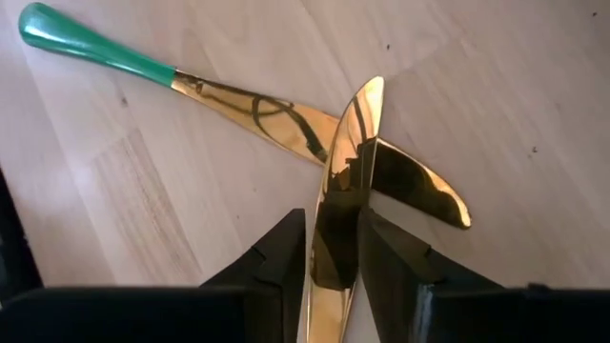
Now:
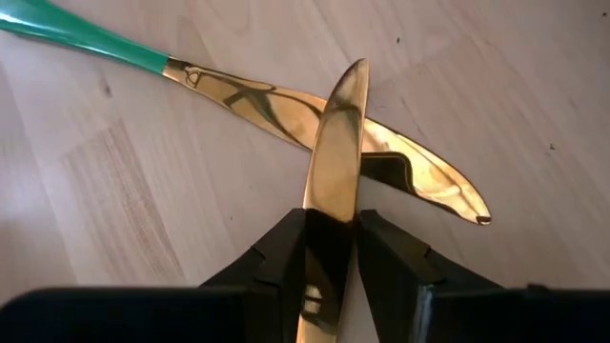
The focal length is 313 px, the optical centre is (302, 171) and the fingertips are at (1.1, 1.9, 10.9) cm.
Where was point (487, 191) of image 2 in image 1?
[469, 194]
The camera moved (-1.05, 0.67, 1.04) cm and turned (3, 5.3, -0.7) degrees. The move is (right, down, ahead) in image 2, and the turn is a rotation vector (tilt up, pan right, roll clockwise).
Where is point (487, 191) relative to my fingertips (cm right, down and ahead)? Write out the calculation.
In image 1: (469, 194)
Lens distortion: small
Without the rotation = (469, 194) rotated by (-3, -5.3, 0.7) degrees = (434, 211)
Disparity in x = 434 - 487 = -53 px
Pixels from centre = 434 - 302 = 132 px
Depth = (focal length * move right - pixels from centre * move ahead) / disparity = (313 * (-1.05) - 132 * 1.04) / (-53) = (-328.65 - 137.28) / (-53) = -465.93 / (-53) = 8.8 cm
Right of the camera = (x - centre x) * depth / focal length = (487 - 302) * 8.8 / 313 = 5.2 cm
Down from the camera = (y - centre y) * depth / focal length = (191 - 171) * 8.8 / 313 = 0.6 cm
From the fingertips = (right, down, depth) - fingertips = (5.2, 0.6, 8.8) - (1.1, 1.9, 10.9) = (4.1, -1.3, -2.1) cm
Between the fingers? no
